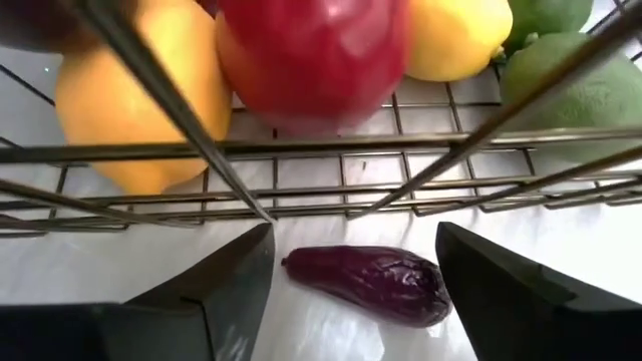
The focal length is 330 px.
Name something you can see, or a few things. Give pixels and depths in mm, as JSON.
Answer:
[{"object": "dark purple eggplant", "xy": [371, 284], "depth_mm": 112}]

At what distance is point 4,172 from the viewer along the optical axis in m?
0.14

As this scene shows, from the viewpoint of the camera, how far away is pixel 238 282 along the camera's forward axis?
0.07 meters

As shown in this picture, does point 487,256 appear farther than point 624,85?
No

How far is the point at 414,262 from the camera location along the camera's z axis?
4.56 inches

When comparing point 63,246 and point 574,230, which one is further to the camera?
point 574,230

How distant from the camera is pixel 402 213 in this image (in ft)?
0.47

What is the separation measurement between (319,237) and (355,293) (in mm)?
30

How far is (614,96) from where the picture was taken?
11.7 cm

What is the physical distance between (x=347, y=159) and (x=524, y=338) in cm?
9.9

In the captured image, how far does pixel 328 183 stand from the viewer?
14.4 cm

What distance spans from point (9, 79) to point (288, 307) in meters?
0.17

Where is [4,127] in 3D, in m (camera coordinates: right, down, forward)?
(-0.142, -0.024, 0.143)

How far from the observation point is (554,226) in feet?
0.48

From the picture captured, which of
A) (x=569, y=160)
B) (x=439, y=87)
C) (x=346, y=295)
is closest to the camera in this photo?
(x=346, y=295)

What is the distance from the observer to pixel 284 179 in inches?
5.62

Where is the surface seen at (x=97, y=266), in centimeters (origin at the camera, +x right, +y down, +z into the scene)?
(-8.5, 3.2, 12.2)
